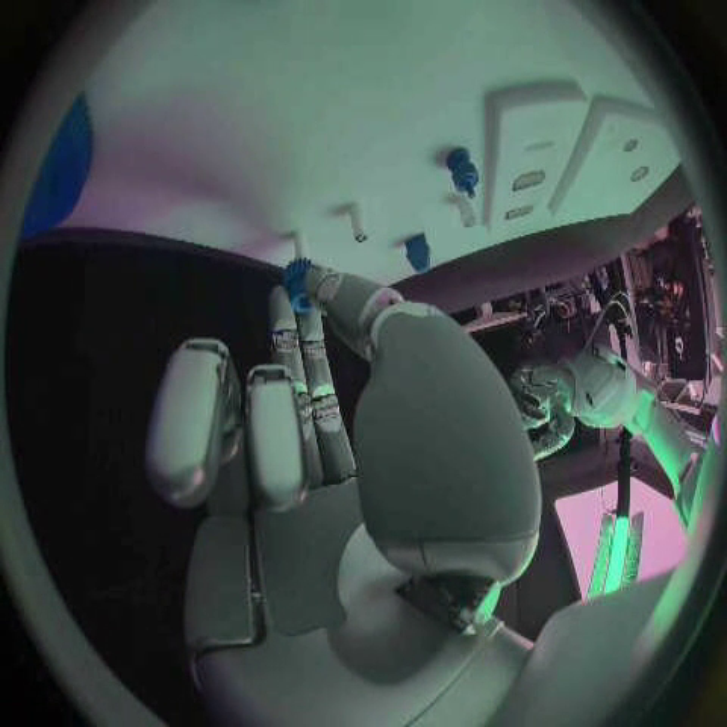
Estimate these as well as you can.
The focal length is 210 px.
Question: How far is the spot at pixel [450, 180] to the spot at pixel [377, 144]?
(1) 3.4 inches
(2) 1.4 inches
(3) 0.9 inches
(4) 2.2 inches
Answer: 4

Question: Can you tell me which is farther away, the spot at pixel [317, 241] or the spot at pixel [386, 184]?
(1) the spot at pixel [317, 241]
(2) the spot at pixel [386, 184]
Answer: 1

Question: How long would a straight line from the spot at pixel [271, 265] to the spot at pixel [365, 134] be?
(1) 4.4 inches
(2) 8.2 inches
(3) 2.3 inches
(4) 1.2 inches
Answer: 1

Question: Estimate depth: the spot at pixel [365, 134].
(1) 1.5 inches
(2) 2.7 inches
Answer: 2

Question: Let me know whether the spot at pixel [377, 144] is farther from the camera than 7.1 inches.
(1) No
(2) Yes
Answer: 1

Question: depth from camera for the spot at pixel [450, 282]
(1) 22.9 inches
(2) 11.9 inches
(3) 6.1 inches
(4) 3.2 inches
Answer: 2

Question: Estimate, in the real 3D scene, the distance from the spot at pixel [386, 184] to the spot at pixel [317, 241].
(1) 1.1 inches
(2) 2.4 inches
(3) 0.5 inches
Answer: 2

